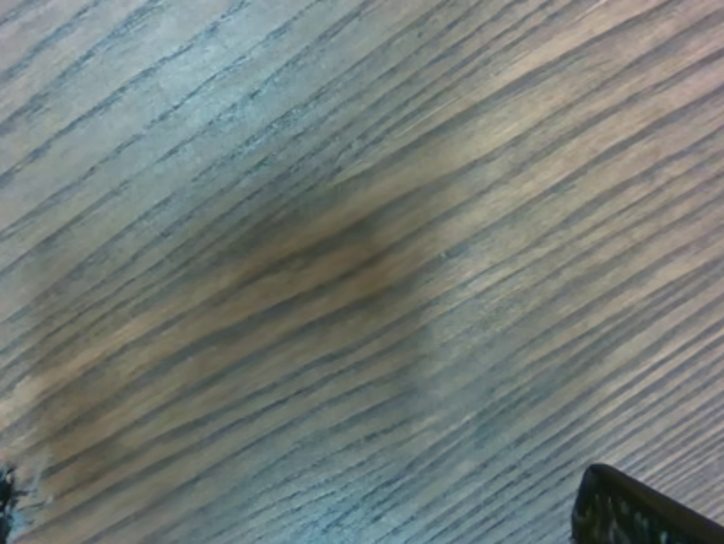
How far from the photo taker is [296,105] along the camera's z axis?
139 millimetres

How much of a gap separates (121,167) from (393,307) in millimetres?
76

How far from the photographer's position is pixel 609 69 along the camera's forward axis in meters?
0.152

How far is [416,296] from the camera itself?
0.493 feet

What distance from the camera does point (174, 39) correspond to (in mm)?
133

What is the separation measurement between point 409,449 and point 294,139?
8.6 cm

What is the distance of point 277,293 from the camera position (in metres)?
0.144

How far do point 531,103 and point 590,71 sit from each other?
1.7 cm

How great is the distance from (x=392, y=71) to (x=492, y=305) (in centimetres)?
6.5

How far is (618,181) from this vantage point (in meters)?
0.156

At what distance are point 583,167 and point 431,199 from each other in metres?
0.040

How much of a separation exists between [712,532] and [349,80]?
11.3 centimetres

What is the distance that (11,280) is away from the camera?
0.434 feet

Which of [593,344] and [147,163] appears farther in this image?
[593,344]

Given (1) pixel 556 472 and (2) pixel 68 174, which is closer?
(2) pixel 68 174

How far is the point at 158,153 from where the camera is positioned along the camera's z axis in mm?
135

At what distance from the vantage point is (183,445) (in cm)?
14.5

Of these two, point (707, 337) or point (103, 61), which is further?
point (707, 337)

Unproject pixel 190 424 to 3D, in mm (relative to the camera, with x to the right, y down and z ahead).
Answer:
(-45, 39, 144)

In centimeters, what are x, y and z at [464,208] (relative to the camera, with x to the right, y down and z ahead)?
(2.5, -1.6, 15.0)

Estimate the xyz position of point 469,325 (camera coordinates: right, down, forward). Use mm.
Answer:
(28, 14, 154)
